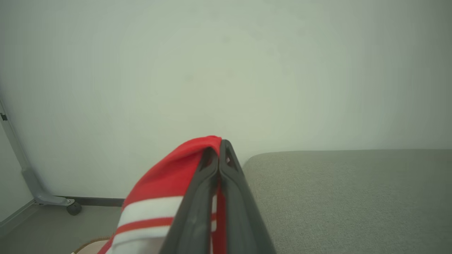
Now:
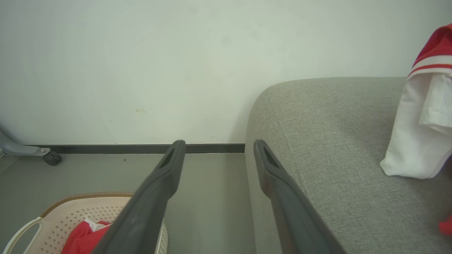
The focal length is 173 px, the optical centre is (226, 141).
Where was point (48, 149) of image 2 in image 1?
[73, 200]
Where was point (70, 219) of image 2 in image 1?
out of view
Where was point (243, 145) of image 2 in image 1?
hidden
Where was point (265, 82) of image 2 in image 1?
[250, 153]
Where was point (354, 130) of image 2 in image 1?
[294, 188]
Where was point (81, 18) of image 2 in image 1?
[129, 111]
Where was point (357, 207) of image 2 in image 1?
[288, 232]
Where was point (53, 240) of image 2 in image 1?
out of view
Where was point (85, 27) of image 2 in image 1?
[130, 117]
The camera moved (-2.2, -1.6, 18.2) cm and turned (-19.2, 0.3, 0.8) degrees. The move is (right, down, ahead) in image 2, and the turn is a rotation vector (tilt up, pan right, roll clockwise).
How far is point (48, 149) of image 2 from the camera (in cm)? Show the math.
Same point in image 1: (73, 200)
Lens distortion: too large to triangulate
Estimated depth: about 65.5 cm
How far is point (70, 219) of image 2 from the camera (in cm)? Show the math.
Same point in image 1: out of view, so can't triangulate
Estimated depth: about 42.2 cm
